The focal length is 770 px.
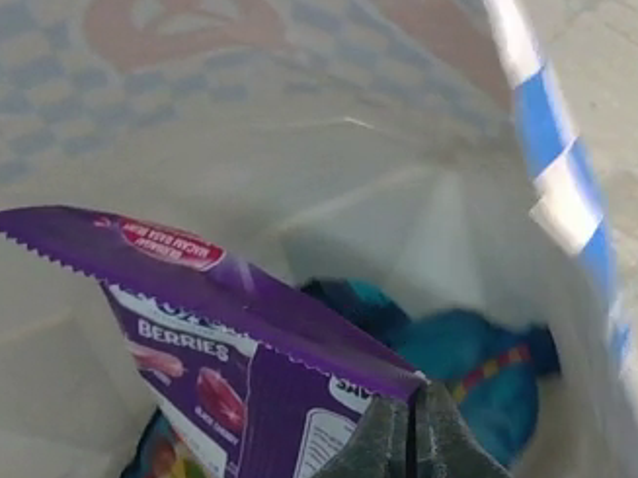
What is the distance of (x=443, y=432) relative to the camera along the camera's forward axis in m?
0.111

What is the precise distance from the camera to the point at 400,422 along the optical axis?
11.9 cm

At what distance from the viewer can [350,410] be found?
5.89 inches

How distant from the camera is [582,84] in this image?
509 millimetres

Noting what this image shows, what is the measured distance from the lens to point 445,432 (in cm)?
11.1
